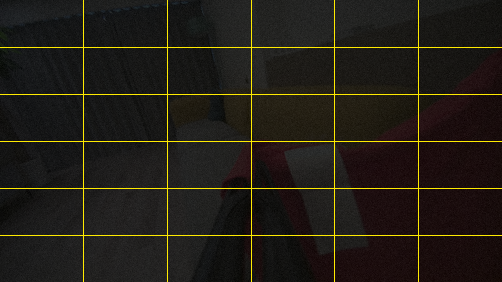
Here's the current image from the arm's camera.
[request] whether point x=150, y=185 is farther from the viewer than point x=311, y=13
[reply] Yes.
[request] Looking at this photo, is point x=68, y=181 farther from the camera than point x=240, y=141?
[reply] Yes.
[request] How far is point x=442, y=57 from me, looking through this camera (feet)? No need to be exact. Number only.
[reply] 2
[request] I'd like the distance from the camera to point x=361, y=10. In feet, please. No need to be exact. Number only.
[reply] 3
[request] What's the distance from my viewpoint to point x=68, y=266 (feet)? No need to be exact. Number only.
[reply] 3
